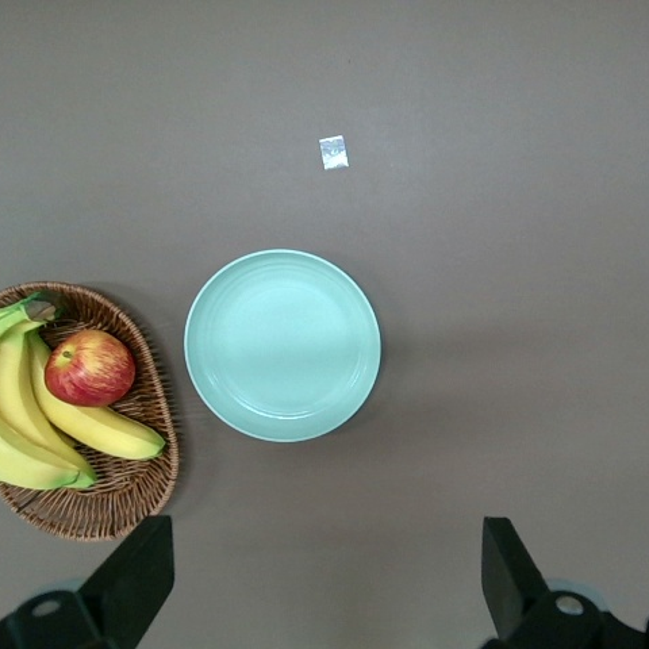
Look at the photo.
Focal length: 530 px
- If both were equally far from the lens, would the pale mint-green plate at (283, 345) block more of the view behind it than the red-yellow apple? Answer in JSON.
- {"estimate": "yes"}
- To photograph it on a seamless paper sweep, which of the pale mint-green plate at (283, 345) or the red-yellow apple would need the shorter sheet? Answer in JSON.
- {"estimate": "the red-yellow apple"}
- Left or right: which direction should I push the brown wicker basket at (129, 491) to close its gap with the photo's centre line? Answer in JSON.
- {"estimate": "right"}
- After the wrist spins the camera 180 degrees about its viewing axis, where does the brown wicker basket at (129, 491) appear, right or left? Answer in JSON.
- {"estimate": "right"}
